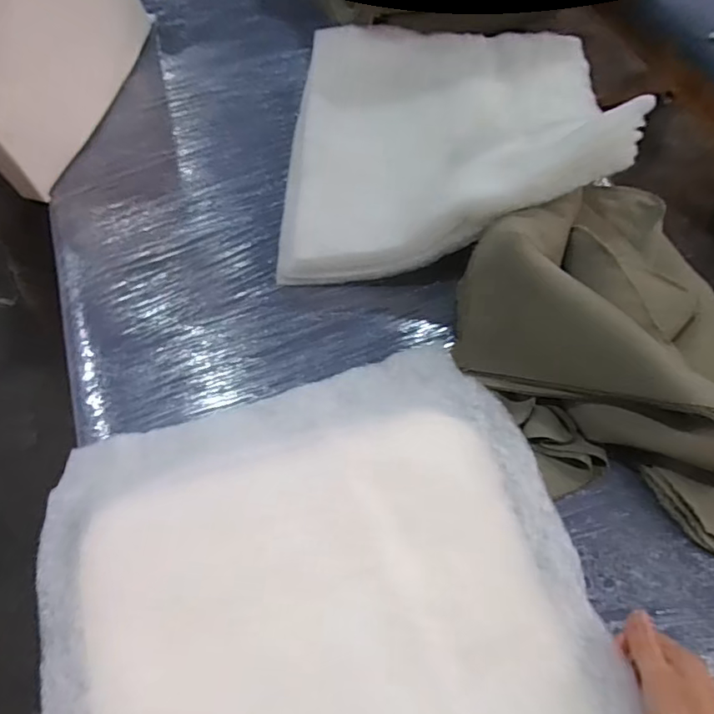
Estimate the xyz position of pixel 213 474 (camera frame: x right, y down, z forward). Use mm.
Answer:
(-161, 131, 609)

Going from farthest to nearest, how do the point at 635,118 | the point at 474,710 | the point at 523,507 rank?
the point at 635,118, the point at 523,507, the point at 474,710

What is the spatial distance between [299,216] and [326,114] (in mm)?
222

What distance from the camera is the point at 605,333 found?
61.9 cm

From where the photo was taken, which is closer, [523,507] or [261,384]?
[523,507]

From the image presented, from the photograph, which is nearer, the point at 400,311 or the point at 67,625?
the point at 67,625

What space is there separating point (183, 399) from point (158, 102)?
0.608 metres

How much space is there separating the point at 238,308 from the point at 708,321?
25.60 inches

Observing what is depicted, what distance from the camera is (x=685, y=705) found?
45.2cm

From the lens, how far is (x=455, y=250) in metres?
0.754

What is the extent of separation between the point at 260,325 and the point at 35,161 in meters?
0.459

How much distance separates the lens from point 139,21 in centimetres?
105.0

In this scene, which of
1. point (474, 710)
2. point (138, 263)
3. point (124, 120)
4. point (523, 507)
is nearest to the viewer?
point (474, 710)

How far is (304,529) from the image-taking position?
0.575m

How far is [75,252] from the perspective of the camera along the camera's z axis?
32.99 inches

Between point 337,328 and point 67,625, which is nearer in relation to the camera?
point 67,625

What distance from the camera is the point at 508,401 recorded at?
0.706 m

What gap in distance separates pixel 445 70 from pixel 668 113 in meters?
0.924

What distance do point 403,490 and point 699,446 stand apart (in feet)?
1.193

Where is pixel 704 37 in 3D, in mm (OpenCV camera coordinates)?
(574, -528, 900)

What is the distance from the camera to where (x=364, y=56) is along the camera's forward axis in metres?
0.956

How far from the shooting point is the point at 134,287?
2.660 feet

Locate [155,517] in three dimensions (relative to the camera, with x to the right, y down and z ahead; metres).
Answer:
(-0.214, 0.171, 0.579)
